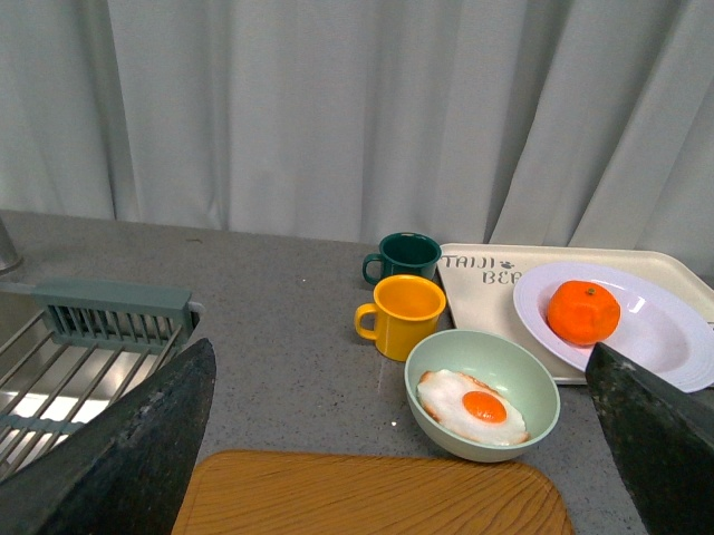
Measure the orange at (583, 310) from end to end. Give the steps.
Physical span ≈ 7.3 cm
Opposite edges: (572, 342), (594, 283)
Apparent span = sqrt((594 - 572)^2 + (342 - 283)^2) = 63 px
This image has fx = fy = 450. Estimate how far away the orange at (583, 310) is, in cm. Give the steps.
Depth = focal length * physical span / apparent span = 450 * 7.3 / 63 = 52.1 cm
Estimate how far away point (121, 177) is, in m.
0.689
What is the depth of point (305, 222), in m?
0.684
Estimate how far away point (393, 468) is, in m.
0.362
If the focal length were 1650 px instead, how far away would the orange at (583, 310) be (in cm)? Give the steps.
Depth = focal length * physical span / apparent span = 1650 * 7.3 / 63 = 191.2 cm
